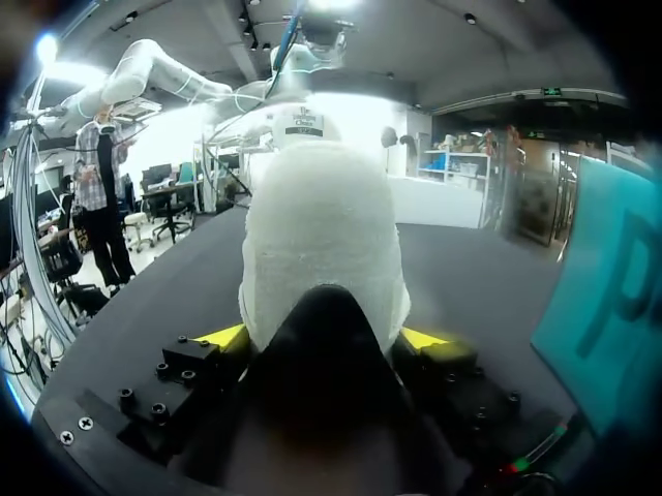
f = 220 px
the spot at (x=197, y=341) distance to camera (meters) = 0.072
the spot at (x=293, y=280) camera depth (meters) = 0.076
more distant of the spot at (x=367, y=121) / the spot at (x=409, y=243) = spot at (x=367, y=121)
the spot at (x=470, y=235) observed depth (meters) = 0.409
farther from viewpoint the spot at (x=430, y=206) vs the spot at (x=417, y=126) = spot at (x=417, y=126)
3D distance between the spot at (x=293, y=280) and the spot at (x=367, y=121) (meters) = 5.020
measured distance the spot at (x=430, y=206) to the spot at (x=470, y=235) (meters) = 0.114
